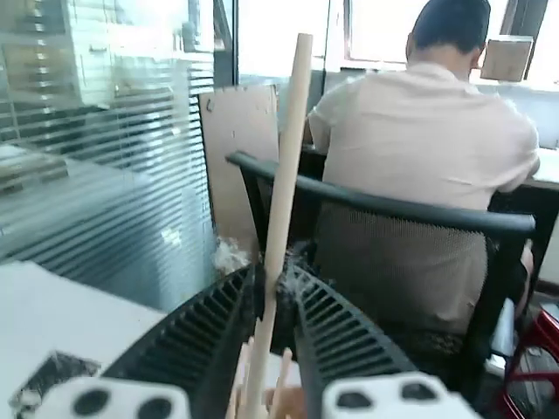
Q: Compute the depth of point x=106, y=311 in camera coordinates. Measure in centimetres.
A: 59.2cm
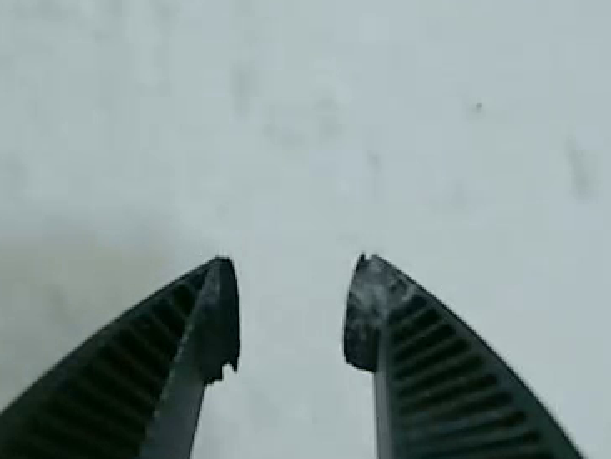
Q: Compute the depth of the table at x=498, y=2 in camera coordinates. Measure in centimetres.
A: 21.5cm
